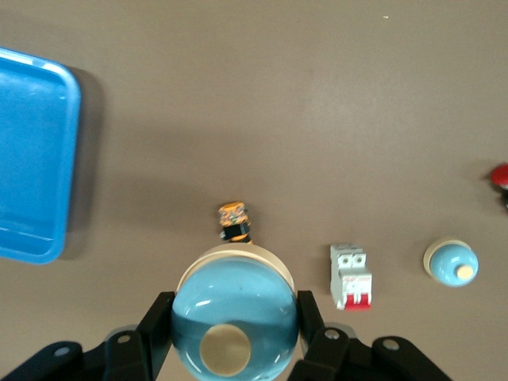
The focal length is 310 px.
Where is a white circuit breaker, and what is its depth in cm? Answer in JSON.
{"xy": [352, 278], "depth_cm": 37.3}
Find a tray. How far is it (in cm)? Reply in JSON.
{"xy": [32, 159], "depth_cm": 40.4}
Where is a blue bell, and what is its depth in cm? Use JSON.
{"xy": [234, 317], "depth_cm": 12.5}
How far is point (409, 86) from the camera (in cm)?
38.2
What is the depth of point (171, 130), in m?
0.397
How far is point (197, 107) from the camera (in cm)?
39.0
